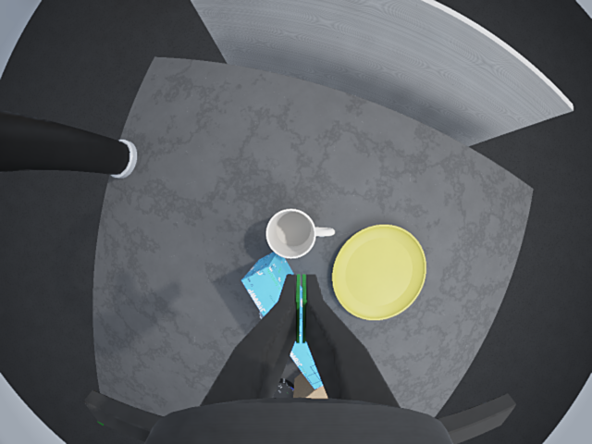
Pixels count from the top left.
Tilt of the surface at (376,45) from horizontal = 90 deg
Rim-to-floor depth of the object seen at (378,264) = 0.5 inches
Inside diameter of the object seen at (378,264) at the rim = 7.5 inches
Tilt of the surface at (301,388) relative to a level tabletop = 90 deg
